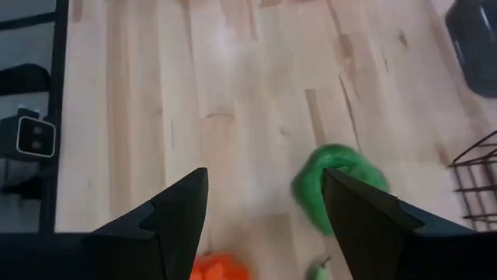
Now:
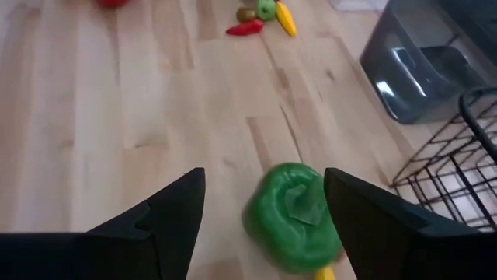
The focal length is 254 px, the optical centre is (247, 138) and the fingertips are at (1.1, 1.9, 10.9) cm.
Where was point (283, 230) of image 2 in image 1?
[321, 204]
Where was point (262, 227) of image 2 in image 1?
[305, 199]
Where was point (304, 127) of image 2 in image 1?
[363, 99]
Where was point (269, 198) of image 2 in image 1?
[313, 175]
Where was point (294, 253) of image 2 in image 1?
[326, 224]
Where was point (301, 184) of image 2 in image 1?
[344, 166]
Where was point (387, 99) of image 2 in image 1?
[468, 67]
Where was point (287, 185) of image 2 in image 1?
[331, 166]
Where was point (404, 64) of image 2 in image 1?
[490, 26]
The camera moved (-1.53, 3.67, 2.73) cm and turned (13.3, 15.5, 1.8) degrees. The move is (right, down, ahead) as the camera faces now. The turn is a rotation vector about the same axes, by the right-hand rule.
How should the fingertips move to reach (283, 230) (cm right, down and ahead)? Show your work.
Same point in image 1: (321, 204)
Lens distortion: small
Corrected for the turn = (321, 204) rotated by (-13.3, -15.5, -1.8) degrees = (256, 266)
Disparity in y = 266 - 230 = 36 px
Pixels from centre = 266 - 138 = 128 px
Depth = (focal length * move down - pixels from centre * move ahead) / disparity = (254 * 3.67 - 128 * 2.73) / 36 = (932.18 - 349.44) / 36 = 582.74 / 36 = 16.2 cm
Right of the camera = (x - centre x) * depth / focal length = (283 - 247) * 16.2 / 254 = 2.3 cm
Down from the camera = (y - centre y) * depth / focal length = (230 - 138) * 16.2 / 254 = 5.9 cm
From the fingertips = (right, down, depth) - fingertips = (2.3, 5.9, 16.2) - (1.1, 1.9, 10.9) = (1.2, 4.0, 5.3) cm
Between the fingers? no
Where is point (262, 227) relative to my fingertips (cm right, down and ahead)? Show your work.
Same point in image 1: (305, 199)
Lens distortion: small
Corrected for the turn = (305, 199) rotated by (-13.3, -15.5, -1.8) degrees = (240, 263)
Disparity in y = 263 - 227 = 36 px
Pixels from centre = 263 - 138 = 125 px
Depth = (focal length * move down - pixels from centre * move ahead) / disparity = (254 * 3.67 - 125 * 2.73) / 36 = (932.18 - 341.25) / 36 = 590.93 / 36 = 16.4 cm
Right of the camera = (x - centre x) * depth / focal length = (262 - 247) * 16.4 / 254 = 1.0 cm
Down from the camera = (y - centre y) * depth / focal length = (227 - 138) * 16.4 / 254 = 5.7 cm
From the fingertips = (right, down, depth) - fingertips = (1.0, 5.7, 16.4) - (1.1, 1.9, 10.9) = (-0.1, 3.8, 5.5) cm
Between the fingers? no
